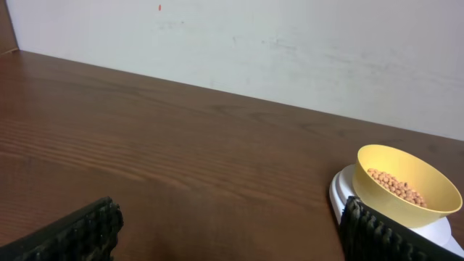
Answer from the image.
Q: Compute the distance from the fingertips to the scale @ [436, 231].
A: 12.8 inches
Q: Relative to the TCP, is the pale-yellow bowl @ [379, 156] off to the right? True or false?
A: true
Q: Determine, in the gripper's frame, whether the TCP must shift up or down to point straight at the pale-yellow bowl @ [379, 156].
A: down
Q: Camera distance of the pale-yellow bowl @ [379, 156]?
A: 13.5 inches
